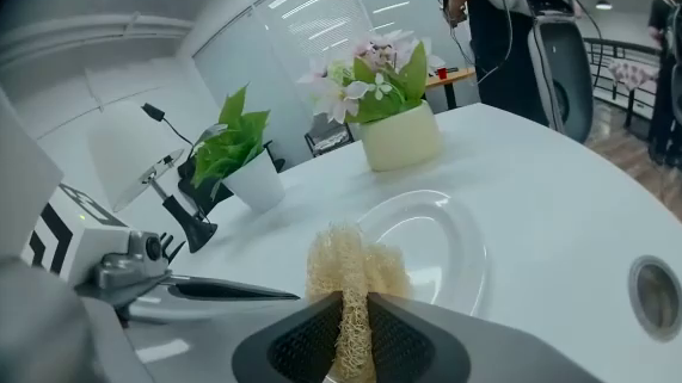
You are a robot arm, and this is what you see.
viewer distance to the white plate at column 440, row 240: 5.5 inches
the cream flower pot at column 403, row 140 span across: 2.9 inches
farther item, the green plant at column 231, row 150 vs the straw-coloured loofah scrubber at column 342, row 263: the green plant
